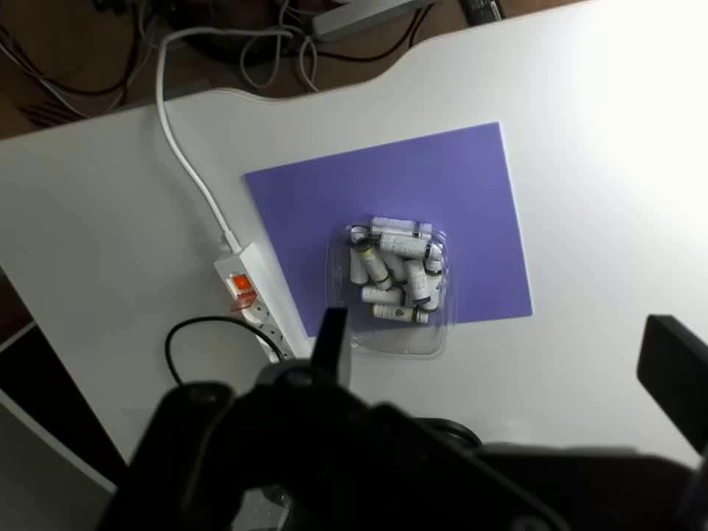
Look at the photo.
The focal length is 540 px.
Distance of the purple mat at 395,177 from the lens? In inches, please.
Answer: 25.8 in.
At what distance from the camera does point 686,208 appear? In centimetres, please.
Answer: 59.0 cm.
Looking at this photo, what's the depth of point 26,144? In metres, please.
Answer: 0.769 m.
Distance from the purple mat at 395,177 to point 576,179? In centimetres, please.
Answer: 21.1 cm.
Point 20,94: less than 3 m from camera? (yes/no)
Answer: Yes.
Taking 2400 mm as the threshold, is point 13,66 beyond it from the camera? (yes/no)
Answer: No.
